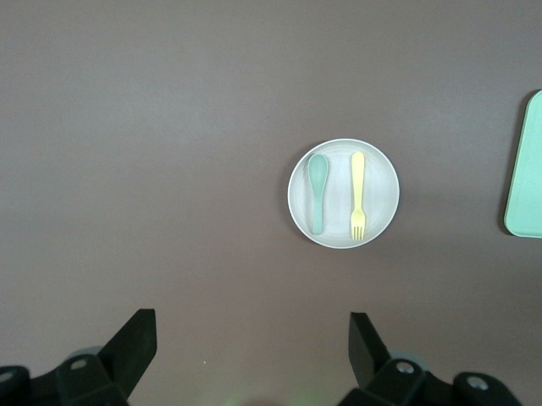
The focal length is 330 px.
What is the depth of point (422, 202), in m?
0.612
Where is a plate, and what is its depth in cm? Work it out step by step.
Position in the image: (381, 183)
Edge pixels: (288, 193), (399, 193)
Size in pixels = 399 - 288 = 111 px
Actual size ≈ 20.0 cm
Distance from the camera = focal length * actual size / size in pixels = 330 * 20.0 / 111 = 59.5 cm
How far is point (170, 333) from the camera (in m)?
0.671
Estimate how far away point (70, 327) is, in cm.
67.5
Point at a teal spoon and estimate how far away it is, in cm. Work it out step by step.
Position in the image: (318, 165)
Edge pixels: (318, 154), (318, 233)
Size in pixels = 233 - 154 = 79 px
Actual size ≈ 14.7 cm
Distance from the camera = focal length * actual size / size in pixels = 330 * 14.7 / 79 = 61.4 cm
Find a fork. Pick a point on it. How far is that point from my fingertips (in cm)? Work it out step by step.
Where the fingertips would meet: pixel (253, 330), depth ≈ 16.4 cm
Fork: pixel (358, 158), depth ≈ 59.1 cm
Forward = object depth - fingertip depth = 59.1 - 16.4 = 42.7 cm
Right of the fingertips ≈ 16.3 cm
Down from the fingertips ≈ -14.9 cm
Distance = sqrt(forward^2 + right^2 + down^2) = sqrt(42.7^2 + 16.3^2 + (-14.9)^2) = 48.1 cm
